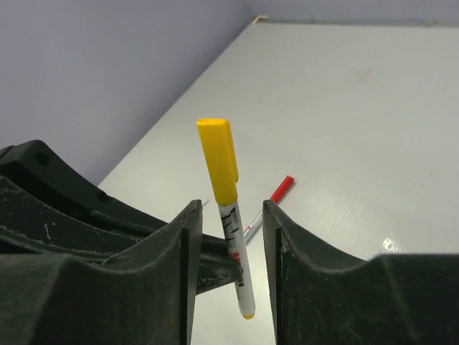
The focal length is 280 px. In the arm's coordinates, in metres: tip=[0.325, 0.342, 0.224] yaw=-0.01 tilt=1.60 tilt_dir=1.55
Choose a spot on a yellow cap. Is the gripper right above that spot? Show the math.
Yellow cap: pixel (219, 161)
Where the gripper would land: (326, 306)
Gap right in the picture ~ 0.014 m, after correcting for the viewing angle (in raw pixels, the point is left of the landing spot)
Gap up in the picture ~ -0.005 m, after correcting for the viewing angle (in raw pixels, the point is above the landing spot)
Picture right, in the arm's axes = (cos(yaw), sin(yaw)) = (cos(-0.01), sin(-0.01)) = (1.000, -0.010)
Picture up, in the arm's axes = (-sin(yaw), cos(yaw)) = (0.010, 1.000)
Move = gap right * picture right + gap up * picture up = 0.014 * (1.000, -0.010) + (-0.005) * (0.010, 1.000) = (0.014, -0.005) m
Target = tip + move = (0.325, 0.342) + (0.014, -0.005) = (0.339, 0.337) m
Distance to move = sqrt(0.014**2 + (-0.005)**2) = 0.015 m
Lined up (within 0.02 m)? 0.015 < 0.02, so yes
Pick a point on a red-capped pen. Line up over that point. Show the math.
Red-capped pen: pixel (279, 190)
Where the gripper would land: (326, 306)
Gap right in the picture ~ -0.029 m
Gap up in the picture ~ 0.148 m
Picture right, in the arm's axes = (cos(yaw), sin(yaw)) = (cos(-0.01), sin(-0.01)) = (1.000, -0.010)
Picture up, in the arm's axes = (-sin(yaw), cos(yaw)) = (0.010, 1.000)
Move = gap right * picture right + gap up * picture up = -0.029 * (1.000, -0.010) + 0.148 * (0.010, 1.000) = (-0.028, 0.148) m
Target = tip + move = (0.325, 0.342) + (-0.028, 0.148) = (0.297, 0.490) m
Distance to move = sqrt((-0.028)**2 + 0.148**2) = 0.151 m
Lined up to begin with (within 0.02 m)? 0.151 >= 0.02, so no
